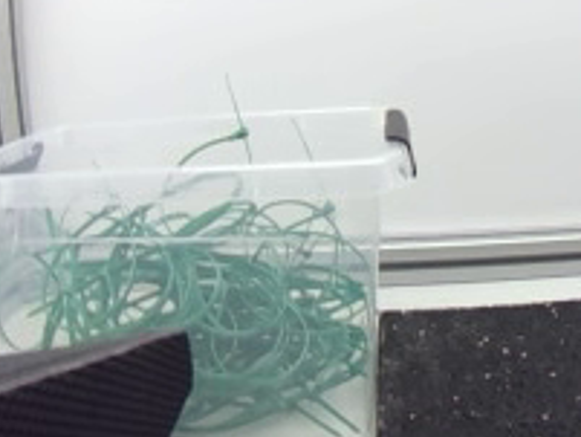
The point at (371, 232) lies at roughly 31.5 centimetres from the camera.
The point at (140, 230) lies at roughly 32.7 centimetres from the camera.
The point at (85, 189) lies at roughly 32.0 centimetres from the camera.
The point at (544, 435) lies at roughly 33.7 centimetres from the camera.
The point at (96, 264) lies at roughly 34.3 centimetres from the camera.
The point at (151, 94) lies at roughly 62.4 centimetres from the camera.
